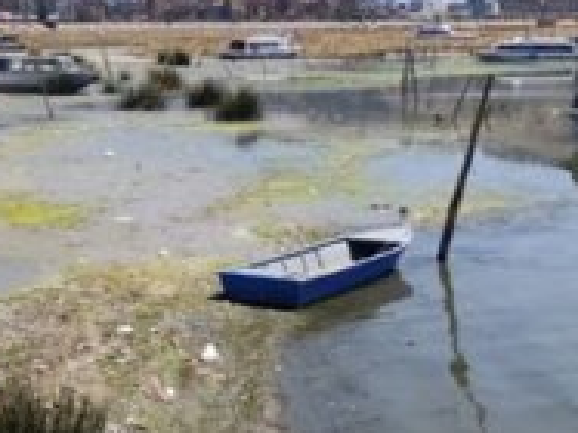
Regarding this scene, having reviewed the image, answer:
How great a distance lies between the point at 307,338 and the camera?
1782 centimetres

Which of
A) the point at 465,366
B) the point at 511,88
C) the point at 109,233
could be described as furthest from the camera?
the point at 511,88

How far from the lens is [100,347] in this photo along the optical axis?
15.8 meters

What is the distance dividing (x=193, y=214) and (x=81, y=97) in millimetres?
37955

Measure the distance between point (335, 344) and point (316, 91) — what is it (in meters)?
55.8

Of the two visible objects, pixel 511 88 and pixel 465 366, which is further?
pixel 511 88

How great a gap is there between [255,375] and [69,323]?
2664 mm

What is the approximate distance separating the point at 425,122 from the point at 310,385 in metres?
39.2

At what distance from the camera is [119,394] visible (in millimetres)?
13962

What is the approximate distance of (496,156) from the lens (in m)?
42.7

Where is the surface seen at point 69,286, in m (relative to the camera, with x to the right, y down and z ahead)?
(-3.23, 1.03, 19.33)

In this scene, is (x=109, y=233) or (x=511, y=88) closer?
(x=109, y=233)

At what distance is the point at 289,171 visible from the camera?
3528cm

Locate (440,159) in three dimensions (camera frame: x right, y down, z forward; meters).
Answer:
(4.40, -1.71, 40.30)

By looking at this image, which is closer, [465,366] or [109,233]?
[465,366]

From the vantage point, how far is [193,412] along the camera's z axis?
13.9 metres

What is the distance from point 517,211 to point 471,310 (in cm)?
1029

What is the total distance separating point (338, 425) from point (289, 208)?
14.3 metres

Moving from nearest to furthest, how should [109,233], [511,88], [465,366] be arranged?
[465,366] → [109,233] → [511,88]

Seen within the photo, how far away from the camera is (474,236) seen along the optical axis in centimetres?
2616

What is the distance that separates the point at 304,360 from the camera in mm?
16788

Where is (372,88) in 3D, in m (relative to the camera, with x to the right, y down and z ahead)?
(4.56, -7.21, 75.52)

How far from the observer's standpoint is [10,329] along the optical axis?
16316 millimetres
